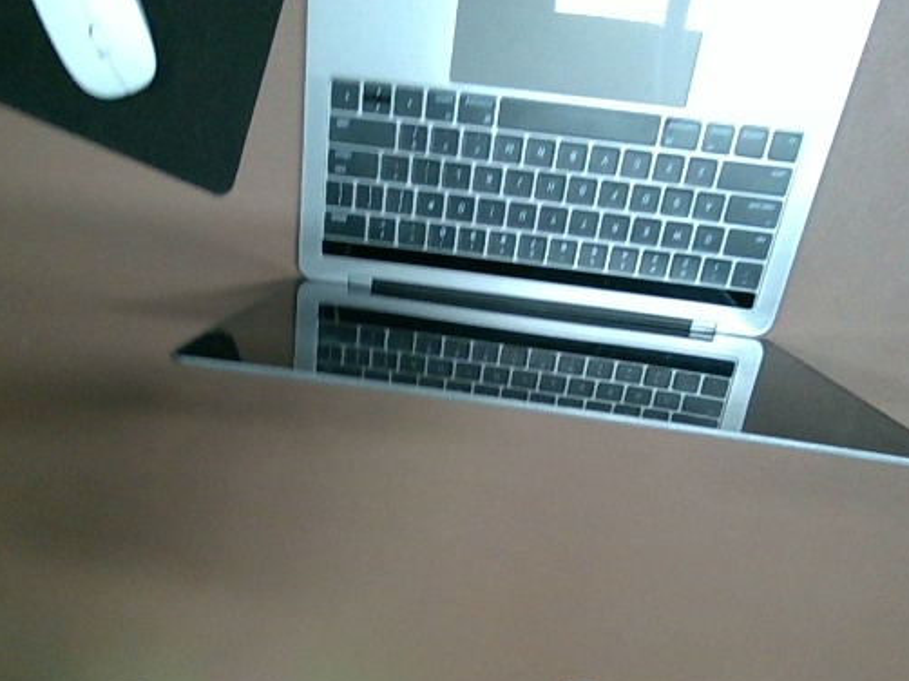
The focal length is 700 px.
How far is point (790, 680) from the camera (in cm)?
54.5
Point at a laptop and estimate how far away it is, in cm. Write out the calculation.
Position in the image: (562, 185)
Edges: (304, 193), (808, 213)
Apparent size = √((808 − 304)² + (213 − 193)²) = 504 px
Real size ≈ 30.1 cm
Depth = focal length × real size / apparent size = 700 × 30.1 / 504 = 41.8 cm
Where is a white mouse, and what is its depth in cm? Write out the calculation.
Position in the image: (98, 31)
Edges: (53, 47), (153, 47)
Apparent size = 153 − 53 = 100 px
Real size ≈ 5.7 cm
Depth = focal length × real size / apparent size = 700 × 5.7 / 100 = 39.9 cm
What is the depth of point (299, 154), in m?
0.431
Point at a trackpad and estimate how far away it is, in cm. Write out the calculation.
Position in the image: (516, 40)
Edges: (458, 32), (698, 52)
Apparent size = √((698 − 458)² + (52 − 32)²) = 241 px
Real size ≈ 13.2 cm
Depth = focal length × real size / apparent size = 700 × 13.2 / 241 = 38.3 cm
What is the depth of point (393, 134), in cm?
41.5
